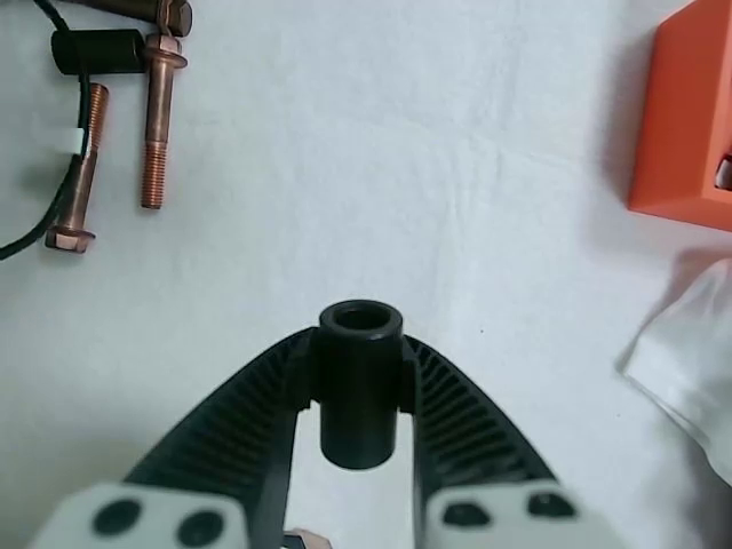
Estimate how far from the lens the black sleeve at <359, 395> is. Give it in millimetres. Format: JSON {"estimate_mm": 121}
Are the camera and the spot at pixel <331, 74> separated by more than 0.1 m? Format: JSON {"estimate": true}
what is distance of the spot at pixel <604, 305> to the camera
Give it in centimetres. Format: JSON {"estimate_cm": 27.0}
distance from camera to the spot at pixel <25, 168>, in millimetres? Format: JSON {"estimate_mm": 228}
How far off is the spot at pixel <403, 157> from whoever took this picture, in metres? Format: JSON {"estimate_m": 0.253}
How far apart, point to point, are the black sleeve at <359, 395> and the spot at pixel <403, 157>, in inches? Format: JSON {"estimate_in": 6.3}
